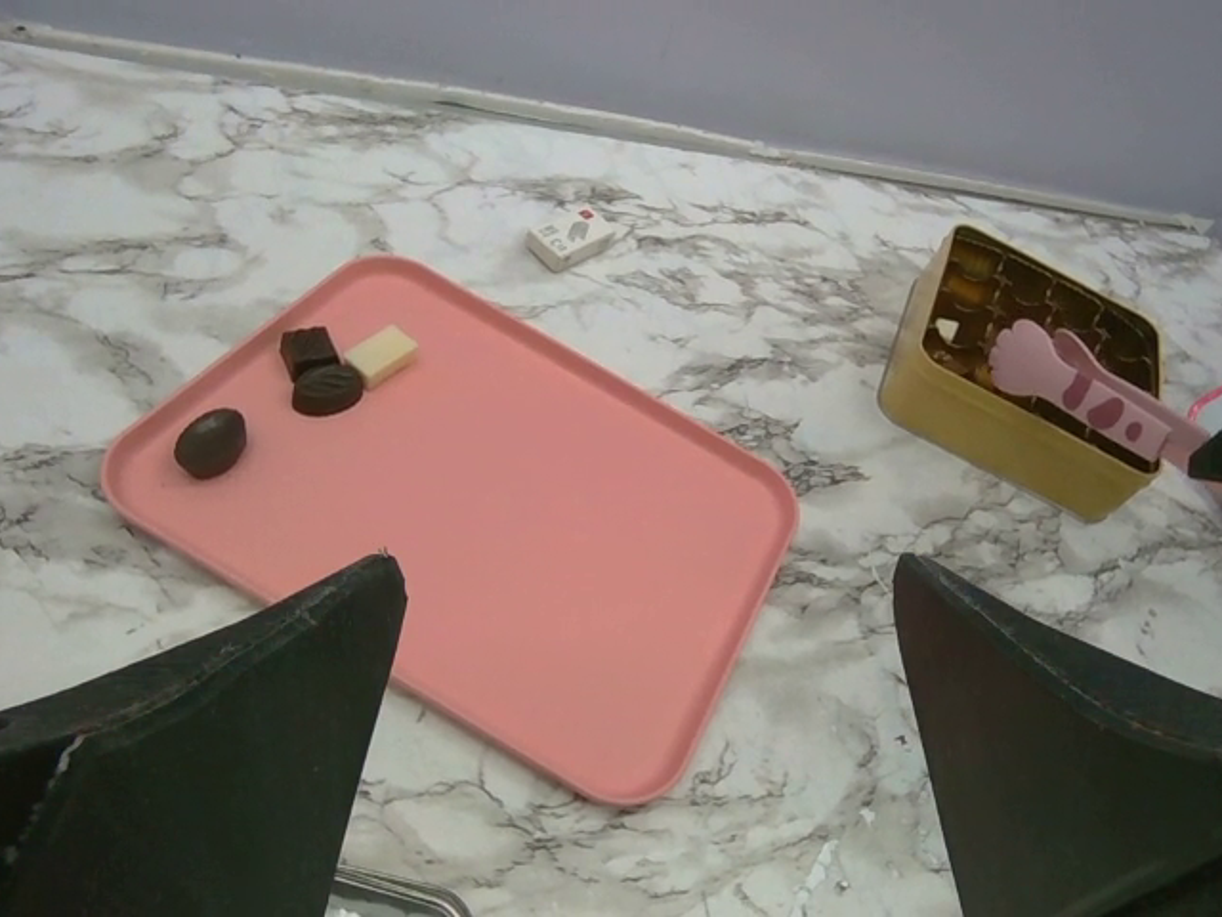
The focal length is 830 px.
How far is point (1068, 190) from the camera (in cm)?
85.9
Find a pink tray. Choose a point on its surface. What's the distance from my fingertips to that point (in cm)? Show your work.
Where the fingertips would meet: pixel (645, 573), depth: about 14.9 cm
Pink tray: pixel (585, 526), depth: about 44.5 cm
Forward = object depth - fingertip depth = 44.5 - 14.9 = 29.6 cm
Right of the fingertips: about -4.7 cm
Down from the fingertips: about 1.2 cm
Total distance = sqrt(forward^2 + right^2 + down^2) = sqrt(29.6^2 + (-4.7)^2 + 1.2^2) = 30.0 cm
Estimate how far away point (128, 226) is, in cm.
47.1
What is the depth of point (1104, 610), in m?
0.526
